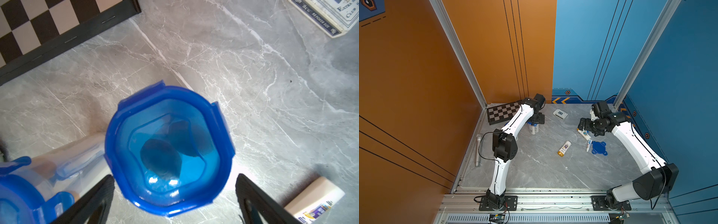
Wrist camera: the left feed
(1) Give the depth of the closed cup at (x=169, y=151) relative to the camera.
Solution: Approximately 8.4 centimetres.
(2) So how far away from us is the chessboard at (x=38, y=29) in this picture?
Solution: Approximately 18.9 centimetres.
(3) distance from camera to the point at (x=95, y=126)?
Solution: Approximately 24.2 centimetres.
